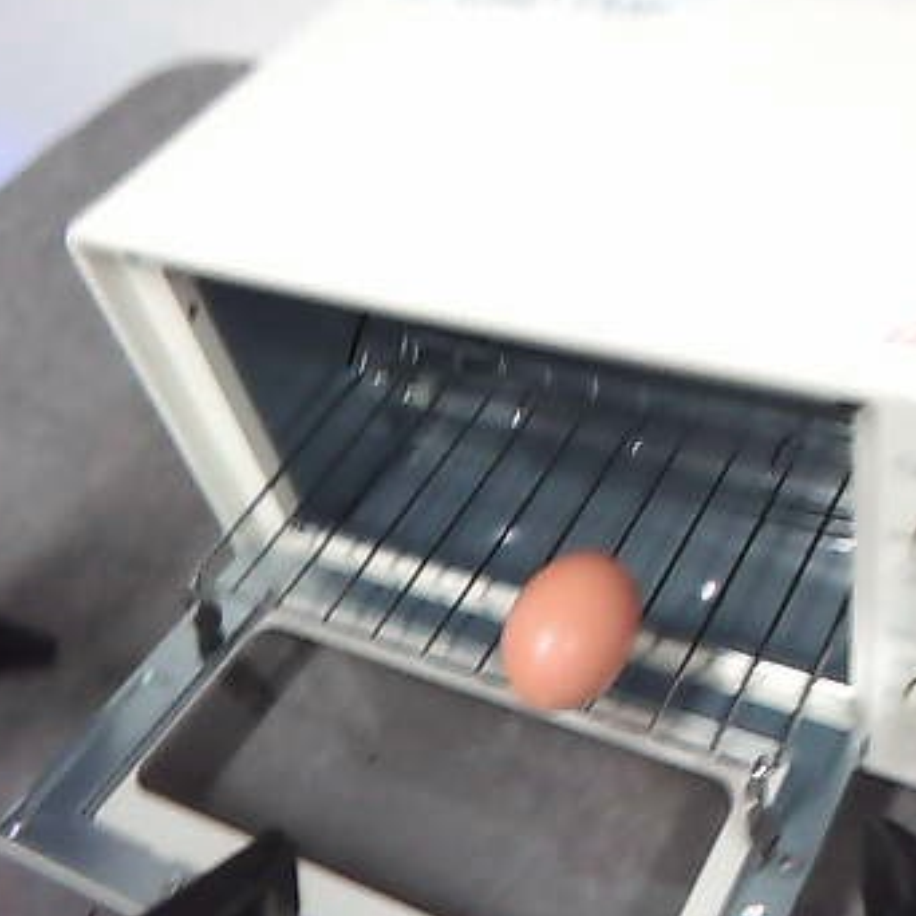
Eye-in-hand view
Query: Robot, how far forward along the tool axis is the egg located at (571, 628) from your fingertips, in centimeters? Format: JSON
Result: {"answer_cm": 26.7}
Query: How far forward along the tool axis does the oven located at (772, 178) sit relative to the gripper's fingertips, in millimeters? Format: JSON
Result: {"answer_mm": 296}
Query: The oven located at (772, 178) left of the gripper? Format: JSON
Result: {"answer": false}
